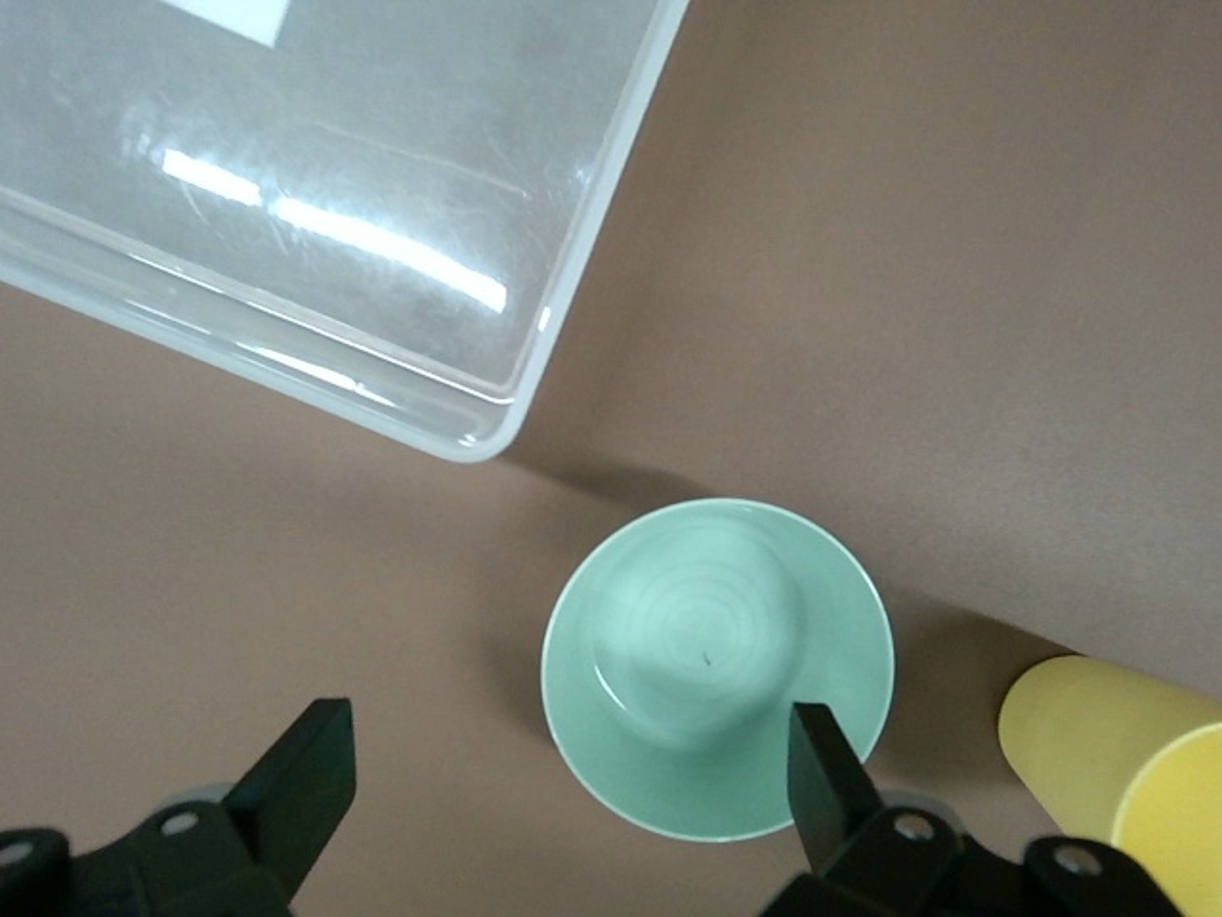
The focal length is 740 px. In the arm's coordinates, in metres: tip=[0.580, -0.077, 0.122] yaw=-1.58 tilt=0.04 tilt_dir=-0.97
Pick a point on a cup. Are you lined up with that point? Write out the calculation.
Cup: at (1119, 767)
Going straight down, the gripper lands at: (579, 614)
Error right in the picture ≈ 0.167 m
Error up in the picture ≈ -0.038 m
Picture right, in the arm's axes = (cos(yaw), sin(yaw)) = (cos(-1.58), sin(-1.58)) = (-0.009, -1.000)
Picture up, in the arm's axes = (-sin(yaw), cos(yaw)) = (1.000, -0.009)
Move = error right × picture right + error up × picture up = 0.167 × (-0.009, -1.000) + (-0.038) × (1.000, -0.009) = (-0.040, -0.167) m
Goal = tip + move = (0.580, -0.077) + (-0.040, -0.167) = (0.540, -0.244) m
Length of the move = √((-0.040)² + (-0.167)²) = 0.172 m
Lined up (within 0.02 m)? 0.172 ≥ 0.02, so no
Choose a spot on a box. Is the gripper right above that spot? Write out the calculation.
Box: at (344, 211)
Going straight down, the gripper lands at: (579, 614)
Error right in the picture ≈ -0.082 m
Error up in the picture ≈ 0.151 m
Picture right, in the arm's axes = (cos(yaw), sin(yaw)) = (cos(-1.58), sin(-1.58)) = (-0.009, -1.000)
Picture up, in the arm's axes = (-sin(yaw), cos(yaw)) = (1.000, -0.009)
Move = error right × picture right + error up × picture up = -0.082 × (-0.009, -1.000) + 0.151 × (1.000, -0.009) = (0.152, 0.081) m
Goal = tip + move = (0.580, -0.077) + (0.152, 0.081) = (0.732, 0.004) m
Length of the move = √(0.152² + 0.081²) = 0.172 m
Lined up (within 0.02 m)? 0.172 ≥ 0.02, so no
